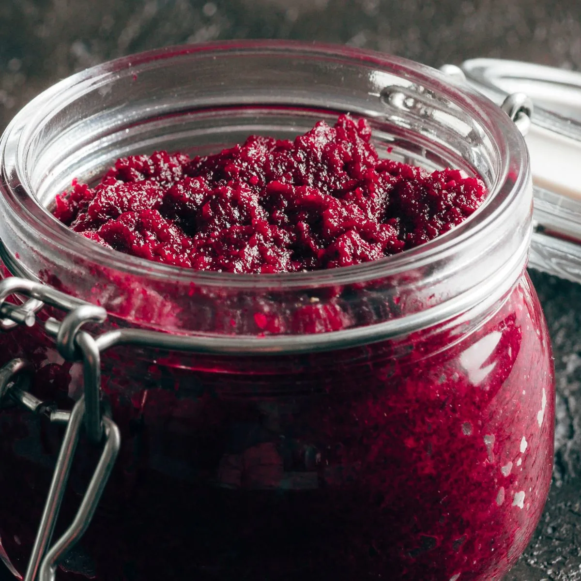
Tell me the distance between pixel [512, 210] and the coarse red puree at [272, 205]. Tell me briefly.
Around 0.04m, point to point.

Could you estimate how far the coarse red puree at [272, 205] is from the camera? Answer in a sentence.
It's about 0.24m away.

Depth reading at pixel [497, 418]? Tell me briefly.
Roughly 0.23m from the viewpoint.

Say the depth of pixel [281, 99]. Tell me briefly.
Around 0.28m.

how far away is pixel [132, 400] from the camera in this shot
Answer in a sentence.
It's 0.22m away.

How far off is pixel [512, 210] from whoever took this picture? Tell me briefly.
0.23m from the camera.

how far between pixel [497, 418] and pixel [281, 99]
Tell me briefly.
Roughly 0.09m in a straight line.

